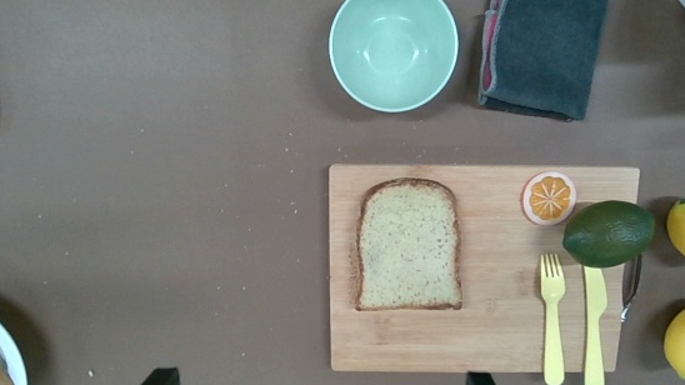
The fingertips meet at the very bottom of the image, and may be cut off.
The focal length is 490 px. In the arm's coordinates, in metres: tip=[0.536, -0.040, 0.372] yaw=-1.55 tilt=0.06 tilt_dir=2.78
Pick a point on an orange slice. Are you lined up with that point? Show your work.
Orange slice: pixel (549, 193)
Going straight down, the gripper lands at: (353, 204)
Gap right in the image ≈ 0.207 m
Gap up in the image ≈ 0.011 m
Image right, in the arm's axes = (cos(yaw), sin(yaw)) = (cos(-1.55), sin(-1.55)) = (0.021, -1.000)
Image up, in the arm's axes = (-sin(yaw), cos(yaw)) = (1.000, 0.021)
Move = gap right × image right + gap up × image up = 0.207 × (0.021, -1.000) + 0.011 × (1.000, 0.021) = (0.015, -0.207) m
New position = tip + move = (0.536, -0.040) + (0.015, -0.207) = (0.551, -0.247) m
Length of the move = √(0.015² + (-0.207)²) = 0.208 m
Lined up (within 0.02 m)? 0.208 ≥ 0.02, so no
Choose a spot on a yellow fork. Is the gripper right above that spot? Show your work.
Yellow fork: pixel (551, 279)
Going straight down, the gripper lands at: (353, 204)
Gap right in the image ≈ 0.213 m
Gap up in the image ≈ -0.082 m
Image right, in the arm's axes = (cos(yaw), sin(yaw)) = (cos(-1.55), sin(-1.55)) = (0.021, -1.000)
Image up, in the arm's axes = (-sin(yaw), cos(yaw)) = (1.000, 0.021)
Move = gap right × image right + gap up × image up = 0.213 × (0.021, -1.000) + (-0.082) × (1.000, 0.021) = (-0.078, -0.215) m
New position = tip + move = (0.536, -0.040) + (-0.078, -0.215) = (0.458, -0.255) m
Length of the move = √((-0.078)² + (-0.215)²) = 0.229 m
Lined up (within 0.02 m)? 0.229 ≥ 0.02, so no
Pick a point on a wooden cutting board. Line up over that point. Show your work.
Wooden cutting board: pixel (496, 333)
Going straight down, the gripper lands at: (353, 204)
Gap right in the image ≈ 0.160 m
Gap up in the image ≈ -0.150 m
Image right, in the arm's axes = (cos(yaw), sin(yaw)) = (cos(-1.55), sin(-1.55)) = (0.021, -1.000)
Image up, in the arm's axes = (-sin(yaw), cos(yaw)) = (1.000, 0.021)
Move = gap right × image right + gap up × image up = 0.160 × (0.021, -1.000) + (-0.150) × (1.000, 0.021) = (-0.147, -0.163) m
New position = tip + move = (0.536, -0.040) + (-0.147, -0.163) = (0.389, -0.203) m
Length of the move = √((-0.147)² + (-0.163)²) = 0.219 m
Lined up before the move (within 0.02 m)? 0.219 ≥ 0.02, so no
